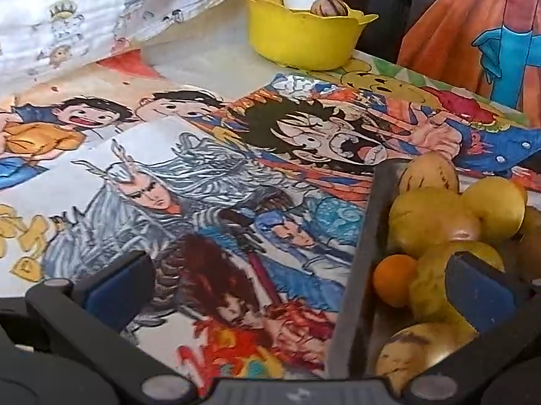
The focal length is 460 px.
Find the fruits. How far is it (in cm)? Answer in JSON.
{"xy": [426, 222], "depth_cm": 28.5}
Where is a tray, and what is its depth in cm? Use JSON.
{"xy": [361, 259], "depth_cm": 27.8}
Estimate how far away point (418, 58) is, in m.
1.009
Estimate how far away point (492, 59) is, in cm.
95.3
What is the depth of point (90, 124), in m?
0.391
